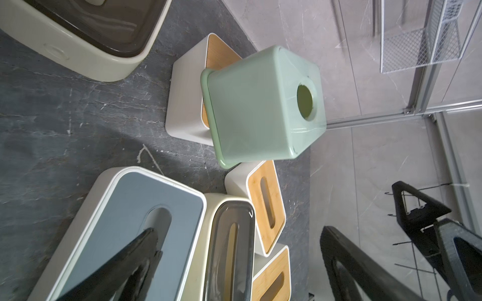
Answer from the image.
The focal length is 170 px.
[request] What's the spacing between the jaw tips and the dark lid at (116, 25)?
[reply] 0.21 m
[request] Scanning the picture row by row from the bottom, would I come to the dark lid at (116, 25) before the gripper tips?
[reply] no
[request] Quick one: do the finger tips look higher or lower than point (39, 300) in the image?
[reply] higher
